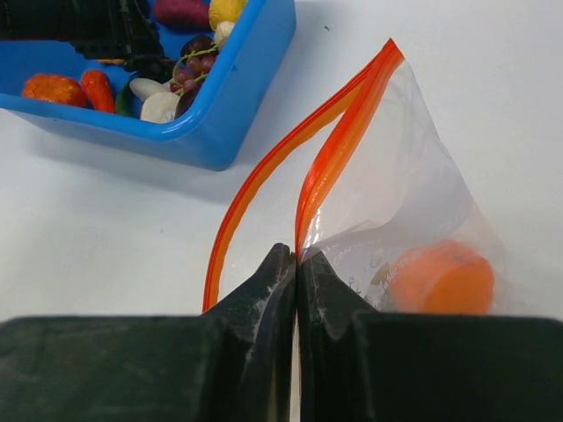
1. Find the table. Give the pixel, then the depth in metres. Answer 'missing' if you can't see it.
column 549, row 88, 0.384 metres
